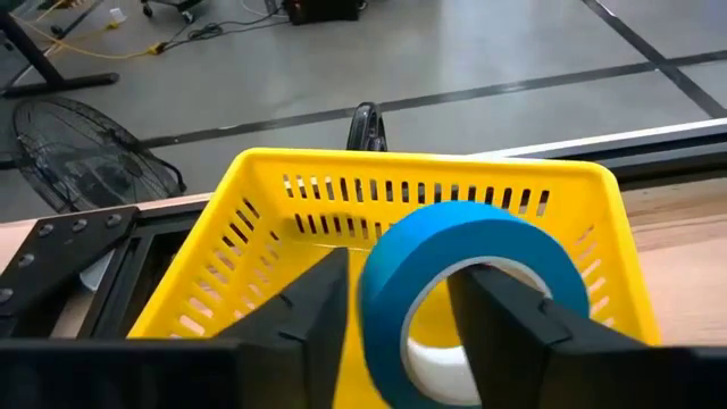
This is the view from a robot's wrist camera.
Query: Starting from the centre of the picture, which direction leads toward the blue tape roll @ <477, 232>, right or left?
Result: Right
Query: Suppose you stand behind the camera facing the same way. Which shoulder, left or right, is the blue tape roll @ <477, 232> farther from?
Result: Left
